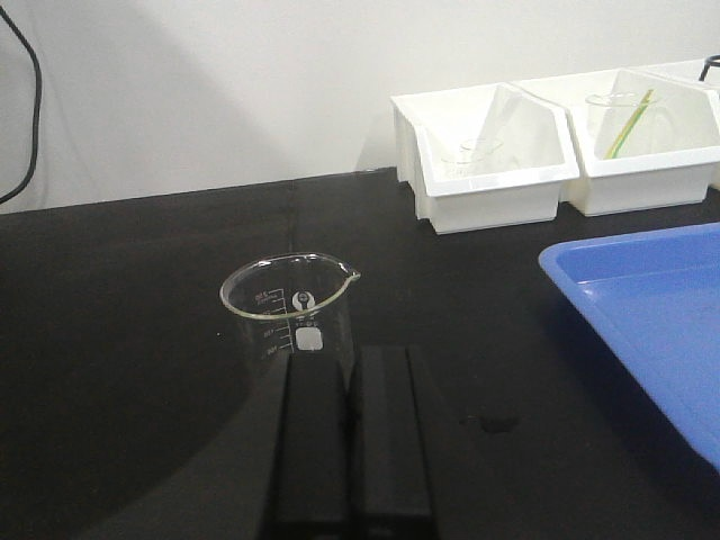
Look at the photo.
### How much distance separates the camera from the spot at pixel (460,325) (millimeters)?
437 millimeters

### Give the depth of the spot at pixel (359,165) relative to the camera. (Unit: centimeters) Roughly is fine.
83 centimeters

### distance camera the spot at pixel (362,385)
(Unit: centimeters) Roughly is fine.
10 centimeters

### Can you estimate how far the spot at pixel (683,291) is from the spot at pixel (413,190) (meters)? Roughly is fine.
0.35 meters

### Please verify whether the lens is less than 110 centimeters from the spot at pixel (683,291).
yes

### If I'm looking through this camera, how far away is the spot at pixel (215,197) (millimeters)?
783 millimeters

